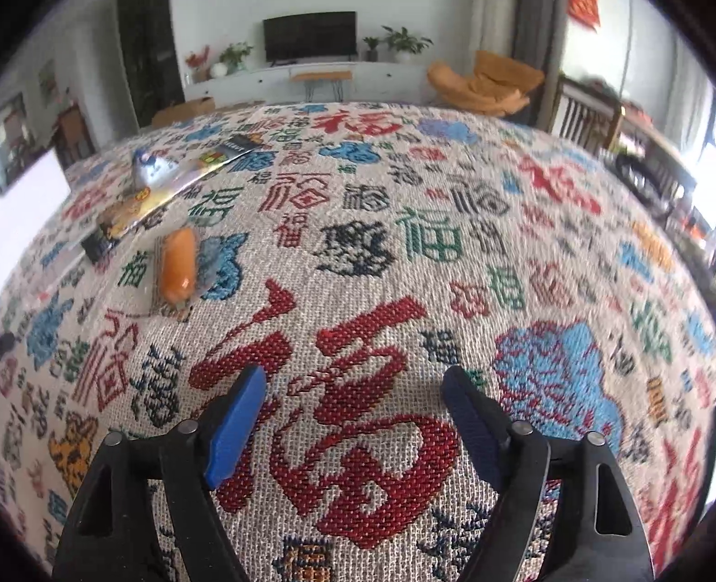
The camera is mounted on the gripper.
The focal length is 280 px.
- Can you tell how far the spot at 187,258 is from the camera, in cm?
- 14.6 cm
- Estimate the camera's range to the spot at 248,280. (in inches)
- 6.1 in
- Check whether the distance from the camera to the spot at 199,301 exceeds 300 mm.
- Nope
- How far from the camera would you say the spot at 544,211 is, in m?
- 0.212 m
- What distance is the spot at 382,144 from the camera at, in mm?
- 278 mm
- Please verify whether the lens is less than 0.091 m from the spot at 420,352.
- Nope
